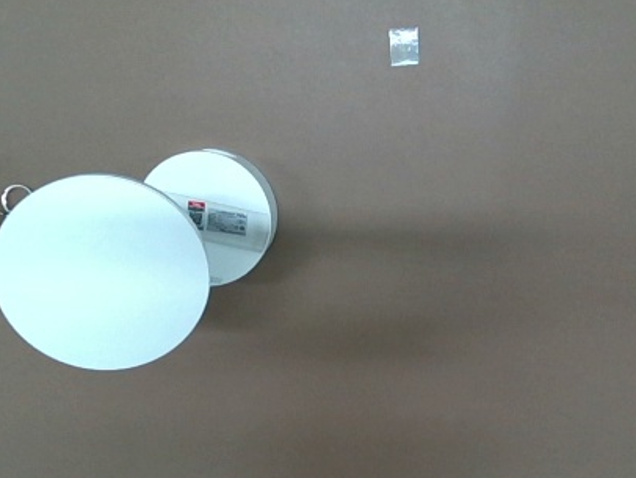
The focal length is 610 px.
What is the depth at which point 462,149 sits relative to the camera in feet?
1.740

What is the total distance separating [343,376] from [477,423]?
0.140 meters

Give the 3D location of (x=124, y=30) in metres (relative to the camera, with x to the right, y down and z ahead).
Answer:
(-0.162, -0.175, 0.530)

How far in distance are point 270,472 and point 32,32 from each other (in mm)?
461

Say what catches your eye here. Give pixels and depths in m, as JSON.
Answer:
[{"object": "disc", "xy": [97, 270], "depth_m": 0.349}]

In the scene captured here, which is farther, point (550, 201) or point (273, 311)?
point (273, 311)

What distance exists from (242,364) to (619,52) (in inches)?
17.20

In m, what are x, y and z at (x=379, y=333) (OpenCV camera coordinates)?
(0.059, 0.089, 0.569)

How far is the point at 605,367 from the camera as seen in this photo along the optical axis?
1.840ft

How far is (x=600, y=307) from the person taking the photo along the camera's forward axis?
0.550m

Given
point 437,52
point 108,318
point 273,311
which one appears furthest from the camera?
point 273,311

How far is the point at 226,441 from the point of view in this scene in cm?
60.4

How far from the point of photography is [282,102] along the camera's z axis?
53.4cm

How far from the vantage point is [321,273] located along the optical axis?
22.11 inches

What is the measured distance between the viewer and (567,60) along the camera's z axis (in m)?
0.509

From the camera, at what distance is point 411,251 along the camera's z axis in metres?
0.552

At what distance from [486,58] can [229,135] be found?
0.230m

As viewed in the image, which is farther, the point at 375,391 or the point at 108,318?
the point at 375,391
